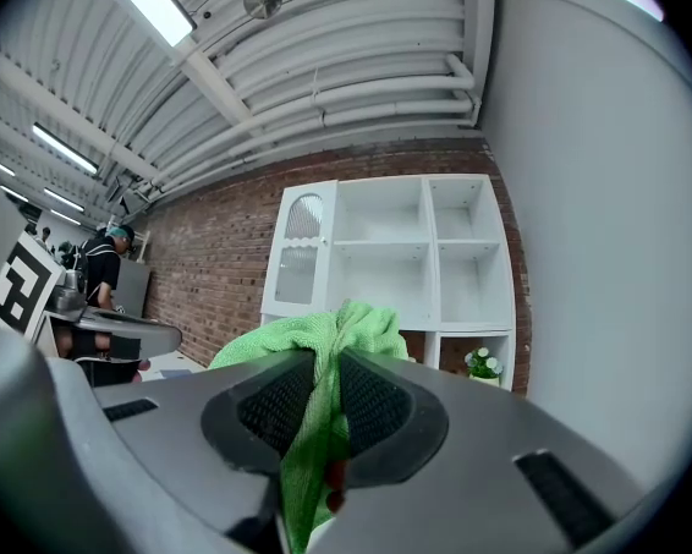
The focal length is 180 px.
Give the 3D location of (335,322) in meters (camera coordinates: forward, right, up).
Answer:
(0.114, -0.006, -0.028)

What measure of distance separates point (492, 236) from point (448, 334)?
0.449 m

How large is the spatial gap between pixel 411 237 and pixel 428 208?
0.756 ft

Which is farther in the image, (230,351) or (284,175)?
(284,175)

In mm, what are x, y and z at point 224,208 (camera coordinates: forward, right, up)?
(1433, -1128, 626)

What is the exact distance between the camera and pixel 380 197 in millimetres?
887

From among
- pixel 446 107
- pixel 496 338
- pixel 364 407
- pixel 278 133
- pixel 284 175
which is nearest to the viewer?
pixel 364 407

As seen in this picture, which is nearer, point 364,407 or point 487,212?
point 364,407

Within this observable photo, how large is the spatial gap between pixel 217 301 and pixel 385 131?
5.923 feet

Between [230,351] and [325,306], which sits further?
[325,306]

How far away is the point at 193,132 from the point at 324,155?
5.017ft

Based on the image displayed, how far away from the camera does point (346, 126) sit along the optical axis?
1.073m

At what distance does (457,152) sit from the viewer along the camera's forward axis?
40.03 inches

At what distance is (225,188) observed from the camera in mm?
1503

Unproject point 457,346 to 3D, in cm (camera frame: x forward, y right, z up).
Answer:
(81.5, 54.4, -34.4)

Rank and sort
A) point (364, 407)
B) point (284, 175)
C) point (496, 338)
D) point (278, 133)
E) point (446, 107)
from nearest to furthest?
1. point (364, 407)
2. point (496, 338)
3. point (446, 107)
4. point (278, 133)
5. point (284, 175)

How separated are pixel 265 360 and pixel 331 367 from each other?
4.2cm

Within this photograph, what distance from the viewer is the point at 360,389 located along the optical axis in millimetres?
93

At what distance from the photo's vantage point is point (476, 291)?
2.633 feet

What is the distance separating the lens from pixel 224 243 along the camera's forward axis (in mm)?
1331

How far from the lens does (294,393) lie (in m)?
0.089

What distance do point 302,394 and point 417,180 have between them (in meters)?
0.891

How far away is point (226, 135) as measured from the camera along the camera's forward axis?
1034mm
